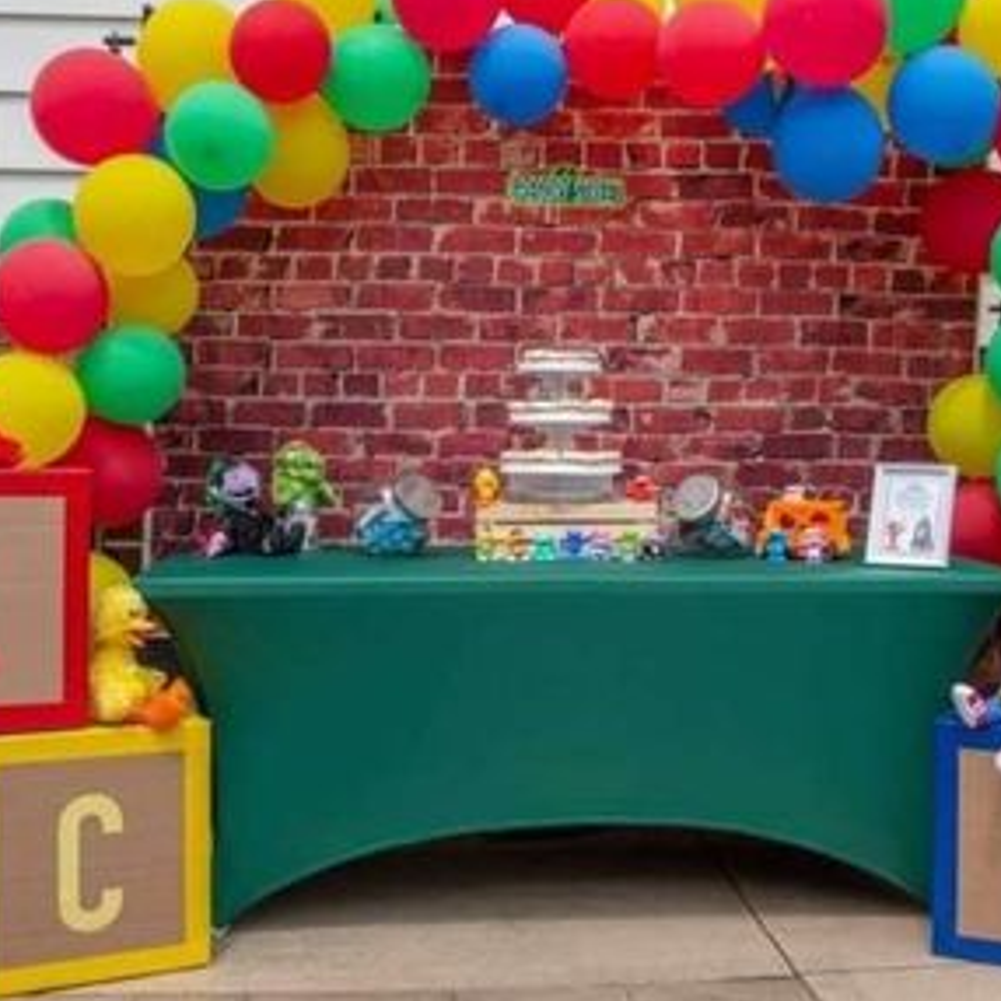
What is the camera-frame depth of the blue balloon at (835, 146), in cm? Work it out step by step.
Edges: (770, 146), (886, 146)
Physical span across the view ≈ 27.5 cm
Span in pixels = 886 - 770 = 116 px
Focal length ≈ 1660 px
Distance from the camera = focal length × physical span / span in pixels = 1660 × 27.5 / 116 = 393.5 cm
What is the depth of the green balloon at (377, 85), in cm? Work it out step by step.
Edges: (377, 22), (377, 134)
Physical span across the view ≈ 25.9 cm
Span in pixels = 134 - 22 = 112 px
Distance from the camera = focal length × physical span / span in pixels = 1660 × 25.9 / 112 = 383.9 cm
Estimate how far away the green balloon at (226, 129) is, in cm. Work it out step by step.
Edges: (162, 136), (277, 136)
Physical span across the view ≈ 25.1 cm
Span in pixels = 277 - 162 = 115 px
Distance from the camera = focal length × physical span / span in pixels = 1660 × 25.1 / 115 = 362.3 cm
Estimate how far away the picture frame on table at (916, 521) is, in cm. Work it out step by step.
Edges: (910, 463), (910, 567)
Physical span across the view ≈ 24.4 cm
Span in pixels = 567 - 463 = 104 px
Distance from the camera = focal length × physical span / span in pixels = 1660 × 24.4 / 104 = 389.5 cm
